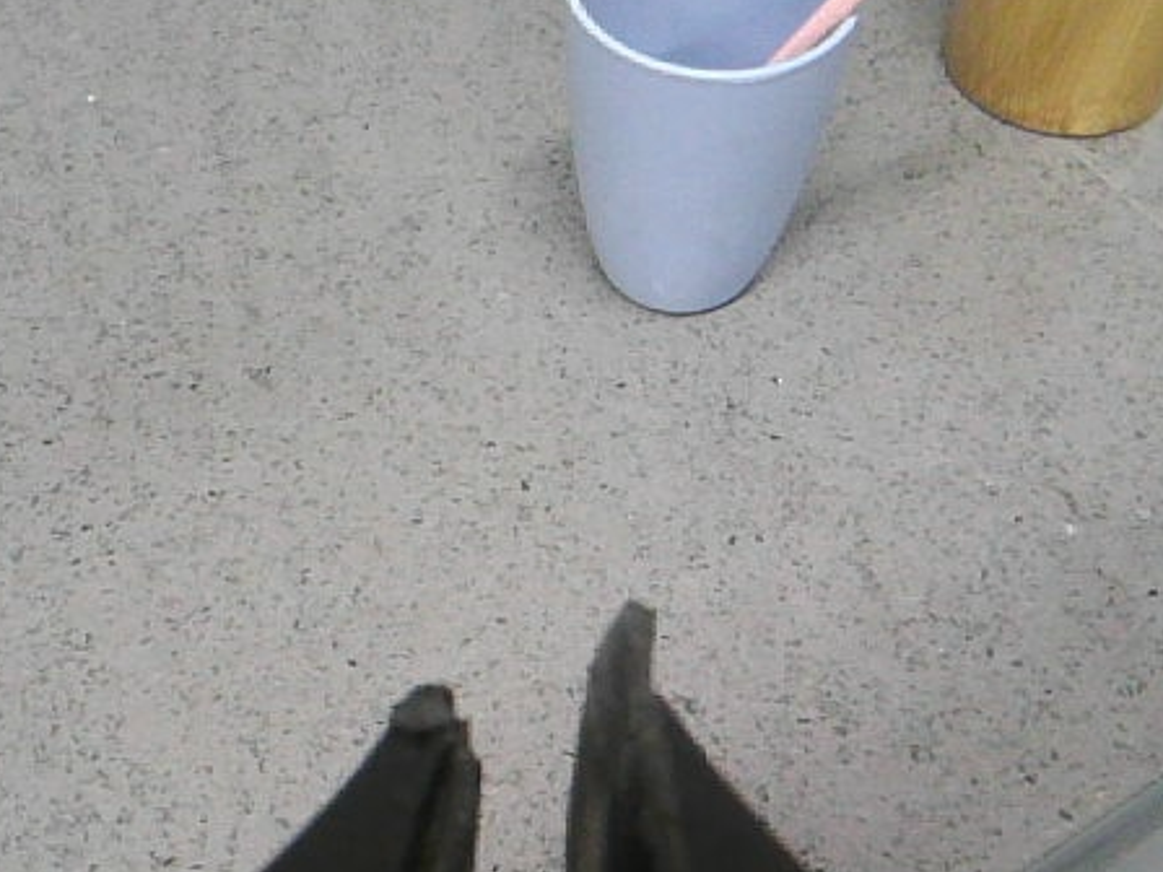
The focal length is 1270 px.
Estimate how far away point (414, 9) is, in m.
0.491
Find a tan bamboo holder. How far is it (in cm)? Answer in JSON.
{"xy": [1078, 14], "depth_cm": 41.3}
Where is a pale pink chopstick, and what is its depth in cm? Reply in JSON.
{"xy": [837, 1], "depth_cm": 32.0}
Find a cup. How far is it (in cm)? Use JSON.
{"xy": [697, 136], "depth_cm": 32.7}
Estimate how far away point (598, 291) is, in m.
0.413
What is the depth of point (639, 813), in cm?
9.9
